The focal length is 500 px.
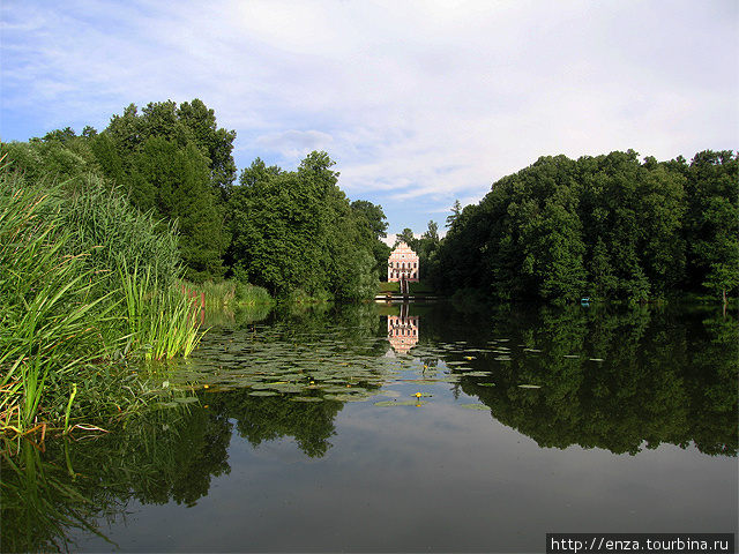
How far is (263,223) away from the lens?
3503 cm

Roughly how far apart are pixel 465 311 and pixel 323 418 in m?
25.7

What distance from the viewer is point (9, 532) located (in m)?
2.98

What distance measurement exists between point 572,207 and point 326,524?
4159cm

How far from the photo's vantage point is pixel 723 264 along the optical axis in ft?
107

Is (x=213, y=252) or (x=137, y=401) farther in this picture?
(x=213, y=252)

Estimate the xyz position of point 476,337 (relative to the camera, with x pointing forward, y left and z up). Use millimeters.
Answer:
(13750, -2935, -1666)

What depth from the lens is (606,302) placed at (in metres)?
37.0

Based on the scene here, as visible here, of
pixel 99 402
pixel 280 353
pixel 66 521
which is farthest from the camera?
pixel 280 353

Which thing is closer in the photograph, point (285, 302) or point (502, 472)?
point (502, 472)

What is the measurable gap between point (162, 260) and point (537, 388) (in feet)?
22.3

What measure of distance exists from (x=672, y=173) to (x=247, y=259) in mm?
32631

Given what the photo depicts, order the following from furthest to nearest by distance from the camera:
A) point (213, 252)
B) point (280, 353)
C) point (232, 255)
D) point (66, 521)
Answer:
point (232, 255), point (213, 252), point (280, 353), point (66, 521)

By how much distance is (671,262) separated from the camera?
35.7m

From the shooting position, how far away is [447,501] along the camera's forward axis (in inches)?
134

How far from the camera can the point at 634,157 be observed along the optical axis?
43.7 metres

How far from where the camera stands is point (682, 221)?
119 feet

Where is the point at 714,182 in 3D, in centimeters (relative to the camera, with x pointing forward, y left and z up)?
(3491, -2405, 657)

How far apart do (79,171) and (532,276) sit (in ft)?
108

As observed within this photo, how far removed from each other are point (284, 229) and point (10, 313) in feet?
101

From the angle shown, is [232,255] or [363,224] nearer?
[232,255]

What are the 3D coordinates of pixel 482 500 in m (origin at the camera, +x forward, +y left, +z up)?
(3.43, -0.77, -1.53)

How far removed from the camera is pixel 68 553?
282 cm
